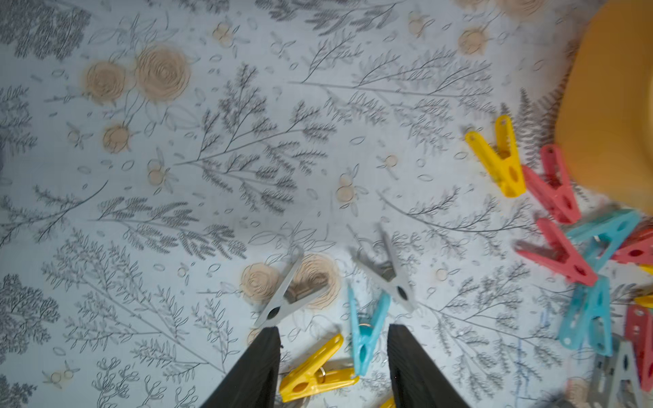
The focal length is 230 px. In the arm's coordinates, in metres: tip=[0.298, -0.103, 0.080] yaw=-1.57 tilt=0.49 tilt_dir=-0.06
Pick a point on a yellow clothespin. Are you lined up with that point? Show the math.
Yellow clothespin: pixel (502, 165)
Going straight down, the gripper lands at: (325, 279)
Error right in the image ≈ 0.124 m
Error up in the image ≈ 0.076 m
Image right, in the arm's axes = (cos(yaw), sin(yaw)) = (cos(-1.57), sin(-1.57)) = (0.001, -1.000)
Image up, in the arm's axes = (-sin(yaw), cos(yaw)) = (1.000, 0.001)
Move = error right × image right + error up × image up = 0.124 × (0.001, -1.000) + 0.076 × (1.000, 0.001) = (0.076, -0.124) m
New position = tip + move = (0.298, -0.103) + (0.076, -0.124) = (0.374, -0.227) m
Length of the move = √(0.076² + (-0.124)²) = 0.145 m
Lined up (within 0.02 m)? 0.145 ≥ 0.02, so no
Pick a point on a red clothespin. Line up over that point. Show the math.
Red clothespin: pixel (552, 190)
Going straight down, the gripper lands at: (325, 279)
Error right in the image ≈ 0.162 m
Error up in the image ≈ 0.060 m
Image right, in the arm's axes = (cos(yaw), sin(yaw)) = (cos(-1.57), sin(-1.57)) = (0.001, -1.000)
Image up, in the arm's axes = (-sin(yaw), cos(yaw)) = (1.000, 0.001)
Move = error right × image right + error up × image up = 0.162 × (0.001, -1.000) + 0.060 × (1.000, 0.001) = (0.060, -0.162) m
New position = tip + move = (0.298, -0.103) + (0.060, -0.162) = (0.358, -0.265) m
Length of the move = √(0.060² + (-0.162)²) = 0.173 m
Lined up before moving (within 0.02 m)? 0.173 ≥ 0.02, so no
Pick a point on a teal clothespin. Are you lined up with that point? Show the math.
Teal clothespin: pixel (590, 299)
Going straight down, the gripper lands at: (325, 279)
Error right in the image ≈ 0.191 m
Error up in the image ≈ -0.015 m
Image right, in the arm's axes = (cos(yaw), sin(yaw)) = (cos(-1.57), sin(-1.57)) = (0.001, -1.000)
Image up, in the arm's axes = (-sin(yaw), cos(yaw)) = (1.000, 0.001)
Move = error right × image right + error up × image up = 0.191 × (0.001, -1.000) + (-0.015) × (1.000, 0.001) = (-0.015, -0.191) m
New position = tip + move = (0.298, -0.103) + (-0.015, -0.191) = (0.283, -0.294) m
Length of the move = √((-0.015)² + (-0.191)²) = 0.192 m
Lined up (within 0.02 m)? 0.192 ≥ 0.02, so no
